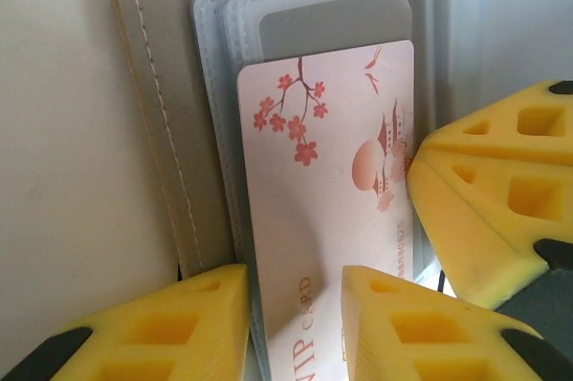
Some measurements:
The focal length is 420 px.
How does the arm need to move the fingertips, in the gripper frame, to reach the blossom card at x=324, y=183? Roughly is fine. Right: 1 cm, then up: 2 cm, then forward: 1 cm
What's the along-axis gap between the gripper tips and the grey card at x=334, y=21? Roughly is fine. 2 cm
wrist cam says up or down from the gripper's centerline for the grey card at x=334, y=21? Up
